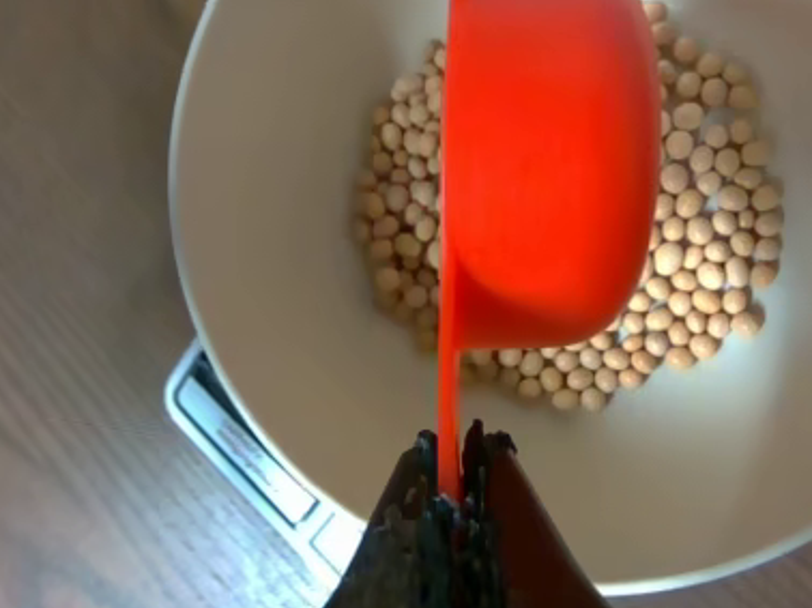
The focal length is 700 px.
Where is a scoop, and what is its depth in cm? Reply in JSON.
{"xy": [551, 95], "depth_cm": 9.2}
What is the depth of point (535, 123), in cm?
9.2
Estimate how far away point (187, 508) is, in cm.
27.4
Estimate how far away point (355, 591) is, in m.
0.065
